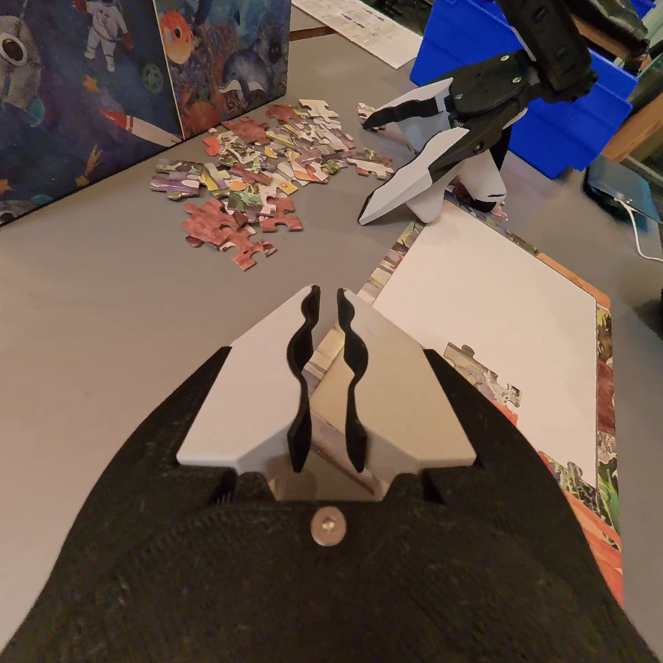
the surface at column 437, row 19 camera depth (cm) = 38.0
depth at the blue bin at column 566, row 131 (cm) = 37.4
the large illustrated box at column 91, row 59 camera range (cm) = 16.2
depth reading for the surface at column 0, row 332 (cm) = 14.3
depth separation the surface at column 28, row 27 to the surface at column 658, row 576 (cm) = 4.5
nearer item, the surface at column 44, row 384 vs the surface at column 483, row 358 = surface at column 44, row 384
